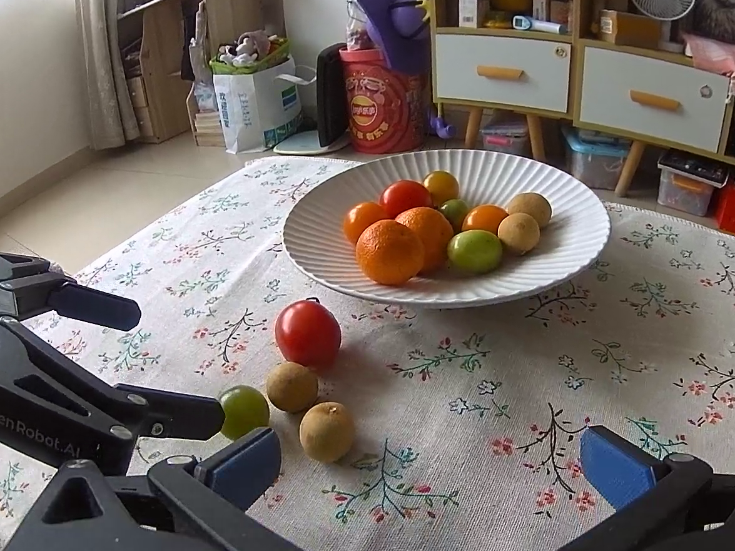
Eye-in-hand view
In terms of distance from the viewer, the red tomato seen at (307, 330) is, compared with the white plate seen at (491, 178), closer.
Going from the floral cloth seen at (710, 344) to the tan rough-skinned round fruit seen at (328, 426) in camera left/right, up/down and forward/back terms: 21.0 cm left, 3.0 cm down and 5.6 cm back.
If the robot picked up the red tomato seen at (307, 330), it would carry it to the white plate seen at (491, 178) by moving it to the right in the frame.
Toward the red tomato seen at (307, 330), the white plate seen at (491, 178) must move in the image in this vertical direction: down.
